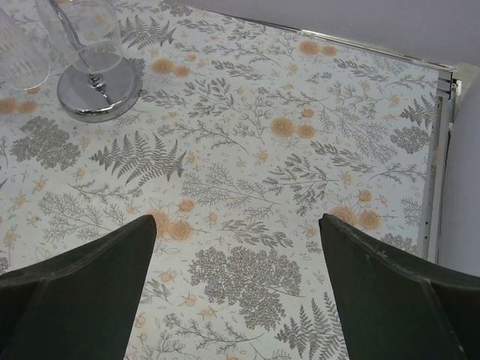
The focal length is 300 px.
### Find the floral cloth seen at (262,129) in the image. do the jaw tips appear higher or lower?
lower

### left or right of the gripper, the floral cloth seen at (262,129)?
right

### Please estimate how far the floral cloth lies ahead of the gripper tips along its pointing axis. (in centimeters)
around 31.3 centimetres

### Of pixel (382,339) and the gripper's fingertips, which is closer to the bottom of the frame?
pixel (382,339)

